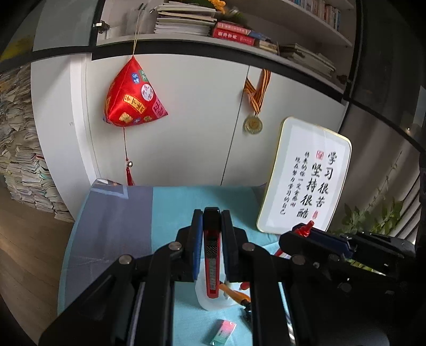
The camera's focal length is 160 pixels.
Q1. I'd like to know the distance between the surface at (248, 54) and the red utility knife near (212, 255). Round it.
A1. 53 cm.

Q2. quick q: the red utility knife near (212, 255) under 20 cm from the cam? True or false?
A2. True.

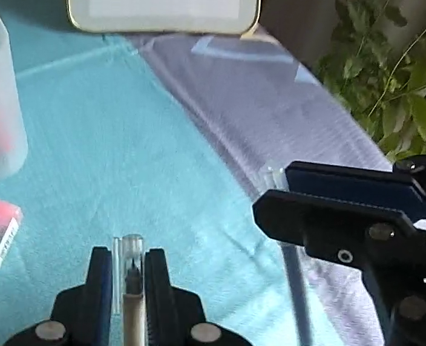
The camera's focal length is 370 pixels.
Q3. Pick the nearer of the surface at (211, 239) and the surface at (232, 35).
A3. The surface at (211, 239).

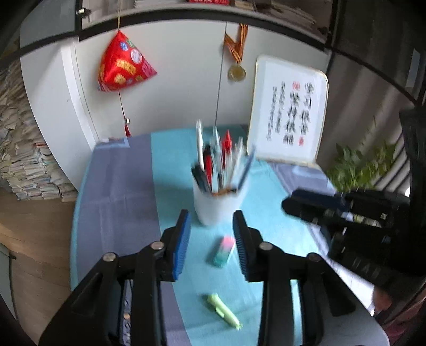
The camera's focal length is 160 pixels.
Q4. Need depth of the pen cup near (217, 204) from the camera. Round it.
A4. 20 cm.

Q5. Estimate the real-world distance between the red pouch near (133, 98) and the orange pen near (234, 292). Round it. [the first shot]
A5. 40 cm.

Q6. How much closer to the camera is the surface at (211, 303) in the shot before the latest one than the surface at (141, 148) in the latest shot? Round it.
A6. 16 cm.

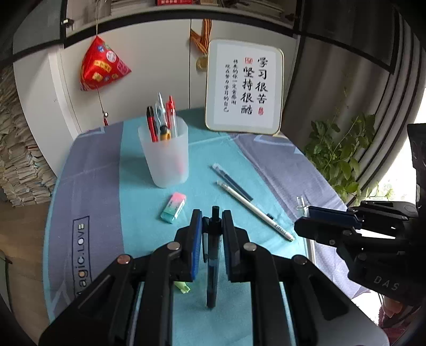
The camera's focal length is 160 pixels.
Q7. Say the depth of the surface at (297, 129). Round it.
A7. 82 cm.

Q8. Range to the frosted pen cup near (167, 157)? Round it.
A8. 22 cm.

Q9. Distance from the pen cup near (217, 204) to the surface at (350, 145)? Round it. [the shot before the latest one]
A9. 76 cm.

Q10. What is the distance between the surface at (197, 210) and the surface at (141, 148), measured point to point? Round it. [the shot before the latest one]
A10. 22 cm.

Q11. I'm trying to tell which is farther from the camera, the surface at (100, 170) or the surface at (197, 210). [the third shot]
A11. The surface at (100, 170).

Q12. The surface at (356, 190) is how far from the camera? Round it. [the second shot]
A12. 12 cm.

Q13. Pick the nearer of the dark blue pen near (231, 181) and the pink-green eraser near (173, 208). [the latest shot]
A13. The pink-green eraser.

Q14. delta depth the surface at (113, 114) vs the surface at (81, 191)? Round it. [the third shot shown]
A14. 25 cm.

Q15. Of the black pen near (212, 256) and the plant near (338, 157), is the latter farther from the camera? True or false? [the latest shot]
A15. True.

